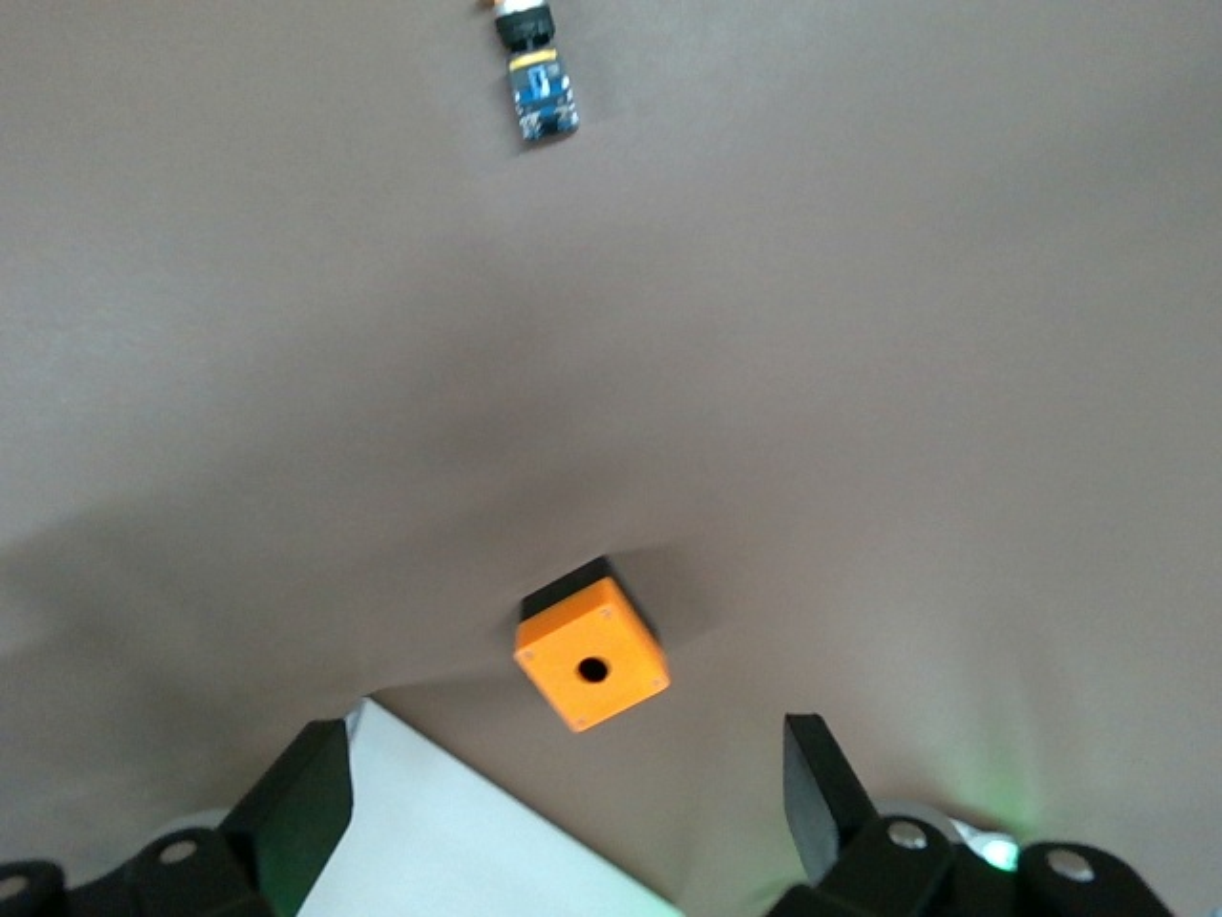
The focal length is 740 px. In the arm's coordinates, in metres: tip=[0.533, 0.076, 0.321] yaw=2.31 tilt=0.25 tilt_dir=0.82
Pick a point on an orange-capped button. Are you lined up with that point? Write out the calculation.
Orange-capped button: pixel (594, 654)
Going straight down, the gripper lands at: (581, 372)
Gap right in the picture ≈ 0.005 m
Gap up in the picture ≈ -0.168 m
Picture right, in the arm's axes = (cos(yaw), sin(yaw)) = (cos(2.31), sin(2.31)) = (-0.674, 0.739)
Picture up, in the arm's axes = (-sin(yaw), cos(yaw)) = (-0.739, -0.674)
Move = gap right × picture right + gap up × picture up = 0.005 × (-0.674, 0.739) + (-0.168) × (-0.739, -0.674) = (0.121, 0.117) m
New position = tip + move = (0.533, 0.076) + (0.121, 0.117) = (0.654, 0.193) m
Distance to move = √(0.121² + 0.117²) = 0.168 m
Lined up (within 0.02 m)? 0.168 ≥ 0.02, so no
